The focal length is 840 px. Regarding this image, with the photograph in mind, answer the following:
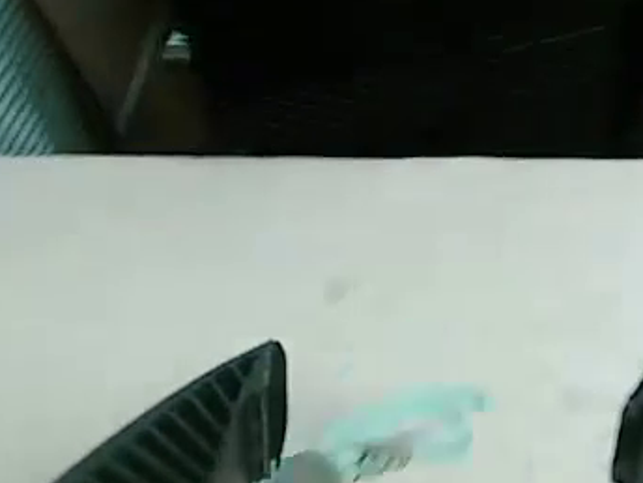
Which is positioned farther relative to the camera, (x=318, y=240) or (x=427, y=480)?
(x=318, y=240)

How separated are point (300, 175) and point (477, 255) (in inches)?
5.08

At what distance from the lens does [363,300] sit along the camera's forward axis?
1.496 ft

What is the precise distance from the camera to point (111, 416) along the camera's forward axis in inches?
17.08

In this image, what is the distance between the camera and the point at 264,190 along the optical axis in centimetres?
52.5

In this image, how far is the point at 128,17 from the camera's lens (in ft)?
5.539

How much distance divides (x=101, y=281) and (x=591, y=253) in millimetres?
278

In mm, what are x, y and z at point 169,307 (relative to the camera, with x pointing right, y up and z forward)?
(-85, -37, 474)

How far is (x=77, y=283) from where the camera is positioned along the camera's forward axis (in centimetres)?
49.8

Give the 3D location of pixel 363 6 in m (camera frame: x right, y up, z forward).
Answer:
(0.035, 0.194, 0.694)

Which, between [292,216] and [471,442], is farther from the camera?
[292,216]

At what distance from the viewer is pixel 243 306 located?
467 millimetres

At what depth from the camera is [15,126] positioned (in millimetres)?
1324

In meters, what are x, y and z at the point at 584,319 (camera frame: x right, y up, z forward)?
(0.133, -0.039, 0.425)

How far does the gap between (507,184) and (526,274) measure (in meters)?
0.067

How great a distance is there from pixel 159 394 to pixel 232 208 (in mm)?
130

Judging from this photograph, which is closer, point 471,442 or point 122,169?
point 471,442

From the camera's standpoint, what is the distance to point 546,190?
0.486m

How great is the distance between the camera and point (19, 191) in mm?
561

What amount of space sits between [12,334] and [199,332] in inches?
4.34

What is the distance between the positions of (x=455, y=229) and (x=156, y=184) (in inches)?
7.72
